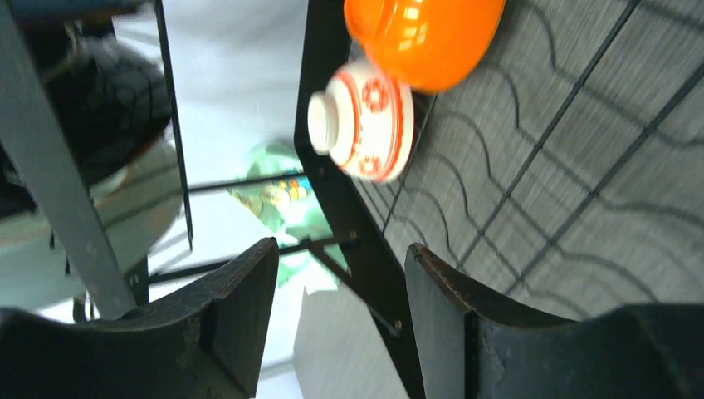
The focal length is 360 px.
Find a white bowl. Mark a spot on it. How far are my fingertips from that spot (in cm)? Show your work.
Where the fingertips would meet: pixel (340, 247), depth ≈ 14.9 cm
White bowl: pixel (360, 112), depth ≈ 27.7 cm
Forward = object depth − fingertip depth = 27.7 − 14.9 = 12.8 cm
Right of the fingertips ≈ 1.3 cm
Down from the fingertips ≈ -8.8 cm
Total distance = √(forward² + right² + down²) = √(12.8² + 1.3² + (-8.8)²) = 15.6 cm
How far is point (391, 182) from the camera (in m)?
0.328
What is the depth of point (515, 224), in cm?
21.1
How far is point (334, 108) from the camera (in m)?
0.287
